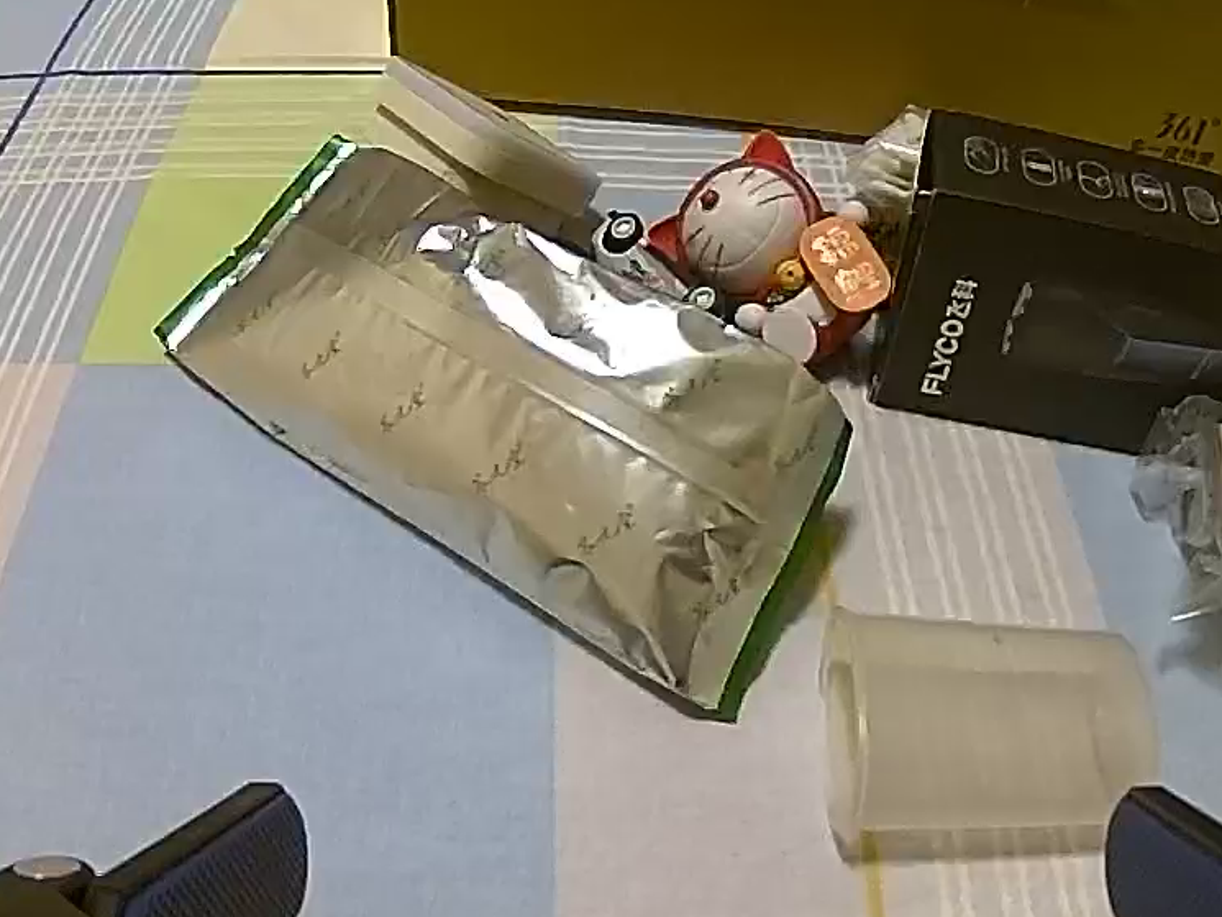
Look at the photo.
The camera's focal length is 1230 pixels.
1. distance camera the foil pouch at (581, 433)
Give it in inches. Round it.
Approximately 11 in.
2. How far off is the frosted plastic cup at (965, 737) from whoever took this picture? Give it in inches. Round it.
Approximately 10 in.
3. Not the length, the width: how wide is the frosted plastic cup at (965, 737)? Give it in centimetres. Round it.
Approximately 5 cm.
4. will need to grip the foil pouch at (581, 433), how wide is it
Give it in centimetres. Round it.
Approximately 8 cm.
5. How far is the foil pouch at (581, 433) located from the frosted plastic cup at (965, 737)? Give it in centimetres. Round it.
Approximately 11 cm.
